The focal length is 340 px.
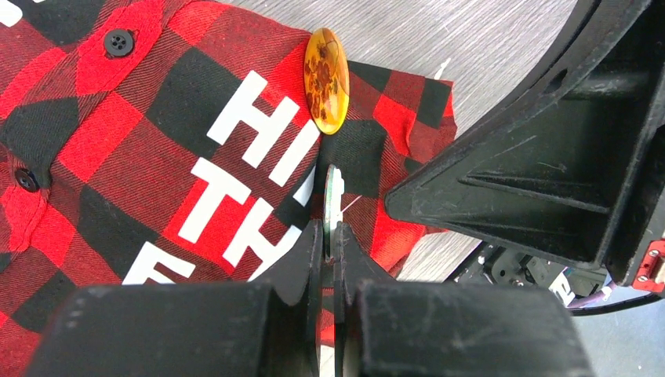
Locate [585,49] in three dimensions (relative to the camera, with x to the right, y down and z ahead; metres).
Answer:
(0.075, -0.042, 0.100)

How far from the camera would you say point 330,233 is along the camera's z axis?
133 mm

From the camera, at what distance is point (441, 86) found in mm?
284

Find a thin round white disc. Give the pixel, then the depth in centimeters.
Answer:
[333, 192], 14.5 centimeters

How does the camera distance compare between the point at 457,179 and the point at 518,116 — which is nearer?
the point at 518,116

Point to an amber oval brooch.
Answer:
[325, 78]

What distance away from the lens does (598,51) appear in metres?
0.094

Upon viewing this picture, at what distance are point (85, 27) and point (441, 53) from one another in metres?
0.264

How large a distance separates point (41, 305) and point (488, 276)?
1.133 feet

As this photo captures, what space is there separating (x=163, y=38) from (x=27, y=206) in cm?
12.6

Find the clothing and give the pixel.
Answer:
(118, 133)

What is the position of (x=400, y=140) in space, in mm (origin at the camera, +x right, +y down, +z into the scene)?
(54, -38, 269)

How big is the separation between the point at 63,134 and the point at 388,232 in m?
0.214

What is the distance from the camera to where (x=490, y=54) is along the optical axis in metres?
0.315

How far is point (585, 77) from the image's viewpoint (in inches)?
3.94

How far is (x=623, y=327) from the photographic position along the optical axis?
39.2cm

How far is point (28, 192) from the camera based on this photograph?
193mm

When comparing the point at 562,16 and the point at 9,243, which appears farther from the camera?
the point at 562,16

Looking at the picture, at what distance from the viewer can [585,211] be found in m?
0.125

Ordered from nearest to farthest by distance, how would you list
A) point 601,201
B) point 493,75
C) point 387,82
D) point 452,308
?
point 452,308 < point 601,201 < point 387,82 < point 493,75
